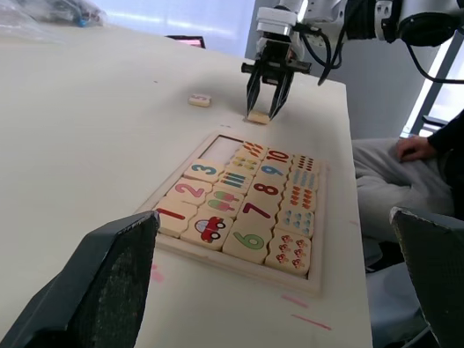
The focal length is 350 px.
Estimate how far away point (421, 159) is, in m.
0.984
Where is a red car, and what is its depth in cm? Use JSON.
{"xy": [209, 228], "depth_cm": 23.3}
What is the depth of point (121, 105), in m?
0.398
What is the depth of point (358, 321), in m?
0.197
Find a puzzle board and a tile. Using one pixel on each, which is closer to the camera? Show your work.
Puzzle board: pixel (240, 209), depth ≈ 26.0 cm
Tile: pixel (248, 240), depth ≈ 23.1 cm
Depths: 23.1 < 26.0
Answer: tile
